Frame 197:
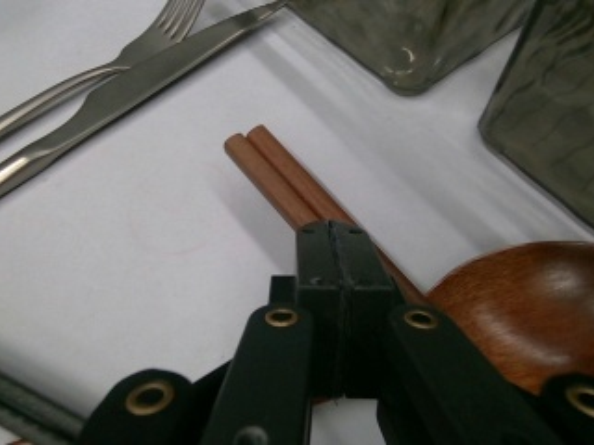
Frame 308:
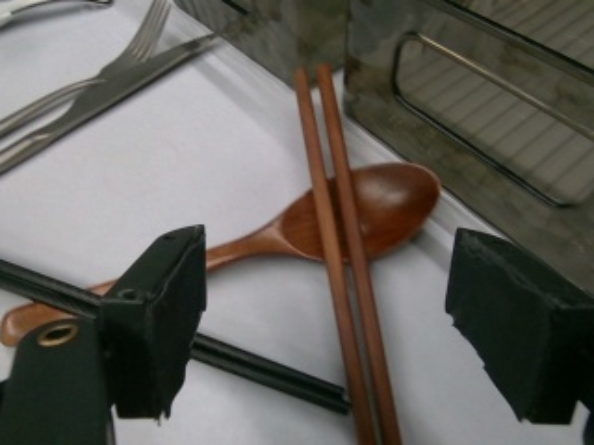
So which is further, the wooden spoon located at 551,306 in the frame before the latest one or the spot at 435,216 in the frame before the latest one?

The spot at 435,216 in the frame before the latest one, by depth.

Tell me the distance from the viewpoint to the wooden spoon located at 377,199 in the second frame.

Maybe 0.169 meters.

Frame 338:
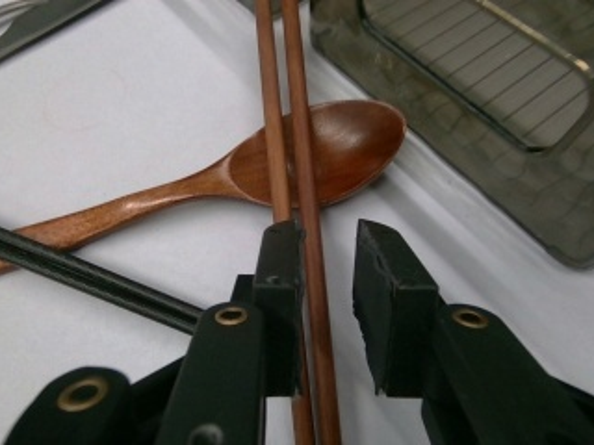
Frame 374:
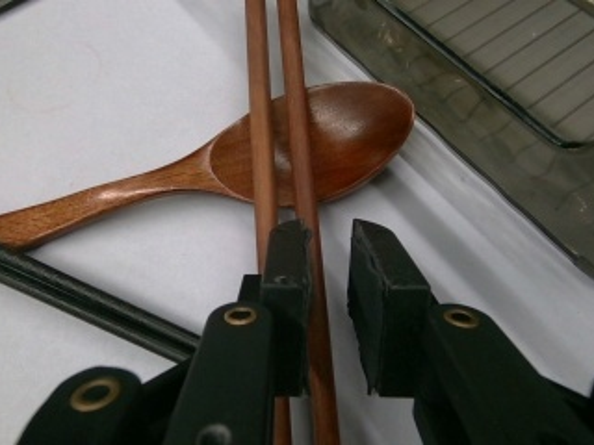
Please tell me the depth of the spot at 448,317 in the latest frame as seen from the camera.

It's about 0.068 meters away.

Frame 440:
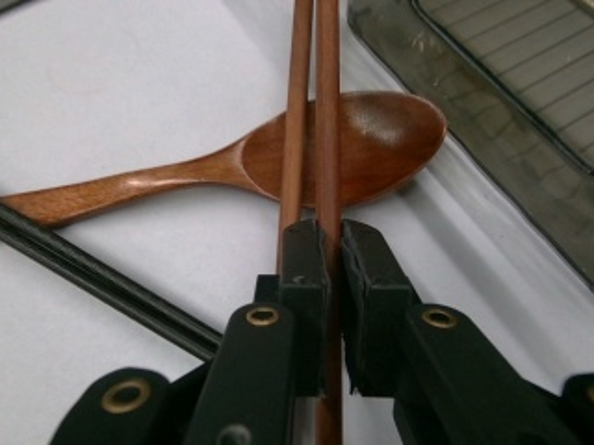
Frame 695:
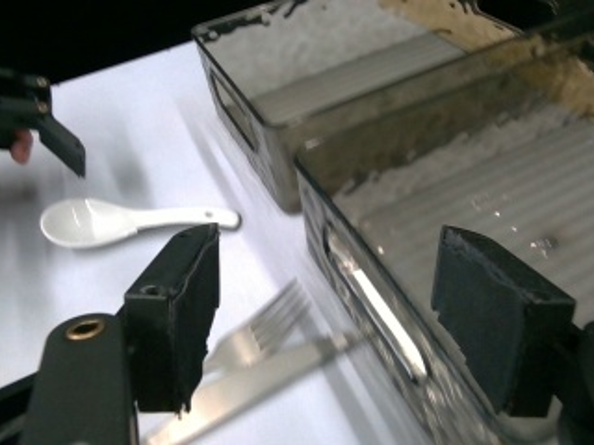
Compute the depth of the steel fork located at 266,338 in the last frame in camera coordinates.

It's about 0.221 meters away.

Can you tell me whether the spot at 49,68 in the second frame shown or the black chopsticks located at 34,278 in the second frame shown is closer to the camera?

It's the black chopsticks located at 34,278 in the second frame shown.

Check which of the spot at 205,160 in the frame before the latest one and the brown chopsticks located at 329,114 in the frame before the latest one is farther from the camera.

The spot at 205,160 in the frame before the latest one sits farther back.

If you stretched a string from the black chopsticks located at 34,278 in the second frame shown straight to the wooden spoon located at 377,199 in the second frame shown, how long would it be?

roughly 0.146 meters

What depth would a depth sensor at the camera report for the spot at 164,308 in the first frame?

0.127 meters from the camera.

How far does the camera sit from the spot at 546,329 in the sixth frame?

The depth is 0.069 meters.

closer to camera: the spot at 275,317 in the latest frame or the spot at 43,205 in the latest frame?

That's the spot at 275,317 in the latest frame.

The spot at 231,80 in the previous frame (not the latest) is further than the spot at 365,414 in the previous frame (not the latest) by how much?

0.059 meters.

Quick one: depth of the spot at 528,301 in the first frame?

Approximately 0.107 meters.

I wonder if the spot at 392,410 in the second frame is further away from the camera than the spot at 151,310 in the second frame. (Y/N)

Y

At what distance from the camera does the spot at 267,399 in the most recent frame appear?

Looks like 0.204 meters.

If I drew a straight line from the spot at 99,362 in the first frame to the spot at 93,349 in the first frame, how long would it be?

It comes to 0.005 meters.

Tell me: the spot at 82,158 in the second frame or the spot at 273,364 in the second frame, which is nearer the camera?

The spot at 273,364 in the second frame is the nearer one.

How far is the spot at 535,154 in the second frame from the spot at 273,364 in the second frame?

It comes to 0.119 meters.

